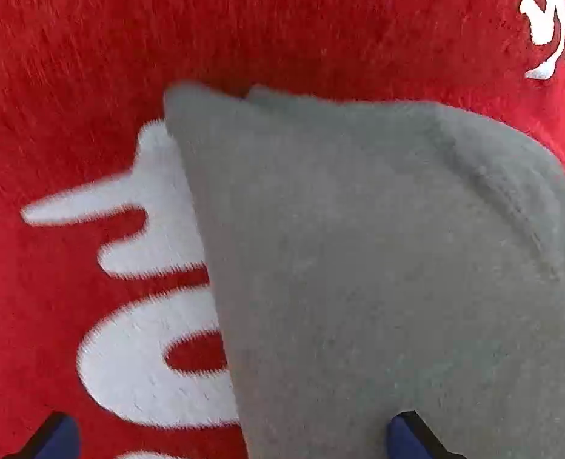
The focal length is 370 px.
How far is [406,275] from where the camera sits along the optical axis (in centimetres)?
13.1

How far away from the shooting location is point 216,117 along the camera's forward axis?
0.585 ft

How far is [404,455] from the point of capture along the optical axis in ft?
0.29

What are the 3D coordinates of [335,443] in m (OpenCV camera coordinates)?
(0.018, 0.064, 0.100)

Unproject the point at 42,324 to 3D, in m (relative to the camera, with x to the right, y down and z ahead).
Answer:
(-0.120, 0.044, 0.155)

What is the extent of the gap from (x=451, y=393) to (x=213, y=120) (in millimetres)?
155

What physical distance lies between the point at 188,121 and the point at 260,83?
0.194 ft

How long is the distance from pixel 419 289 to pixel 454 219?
4.1 cm

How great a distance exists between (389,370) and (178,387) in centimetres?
8.9

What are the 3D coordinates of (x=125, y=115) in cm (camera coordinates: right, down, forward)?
(-9.0, -7.2, 20.3)

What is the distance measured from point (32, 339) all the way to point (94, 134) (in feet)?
0.41

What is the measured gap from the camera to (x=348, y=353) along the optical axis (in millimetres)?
115

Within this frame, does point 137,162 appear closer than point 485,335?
No

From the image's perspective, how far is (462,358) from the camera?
11.5 centimetres

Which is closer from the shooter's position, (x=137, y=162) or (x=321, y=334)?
(x=321, y=334)

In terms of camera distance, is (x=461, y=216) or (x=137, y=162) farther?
(x=137, y=162)

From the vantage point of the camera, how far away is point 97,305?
16.2 cm

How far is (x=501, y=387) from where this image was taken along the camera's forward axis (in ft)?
0.36

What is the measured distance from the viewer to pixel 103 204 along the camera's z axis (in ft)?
0.63

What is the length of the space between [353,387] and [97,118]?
0.642 ft

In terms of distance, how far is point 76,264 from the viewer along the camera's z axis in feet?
0.57
